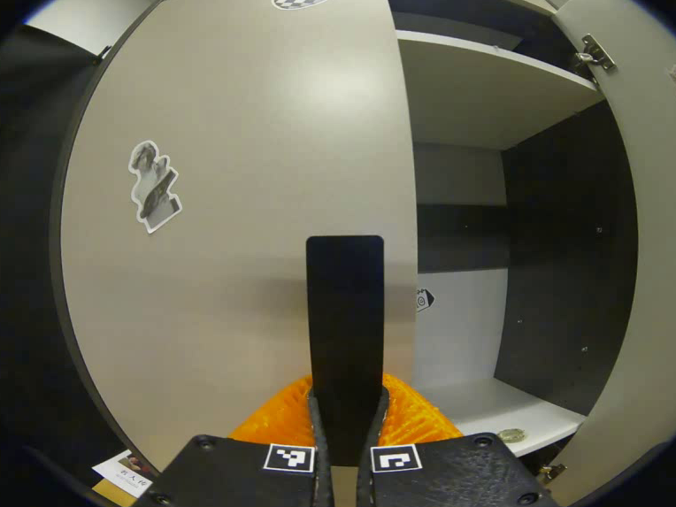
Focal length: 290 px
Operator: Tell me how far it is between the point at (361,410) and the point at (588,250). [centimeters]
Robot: Somewhere around 20.5 centimetres.
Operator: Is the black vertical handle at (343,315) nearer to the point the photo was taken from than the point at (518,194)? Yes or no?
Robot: Yes.
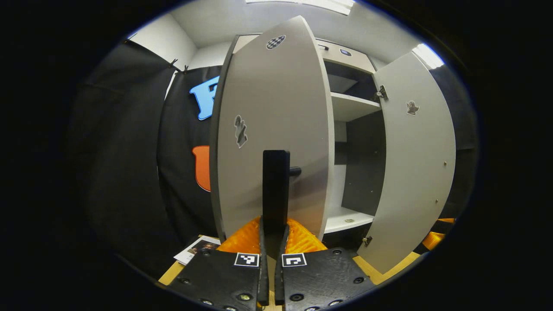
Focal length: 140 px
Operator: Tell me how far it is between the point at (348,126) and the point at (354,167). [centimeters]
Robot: Somewhere around 14.1 centimetres.
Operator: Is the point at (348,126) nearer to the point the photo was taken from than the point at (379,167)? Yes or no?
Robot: No.
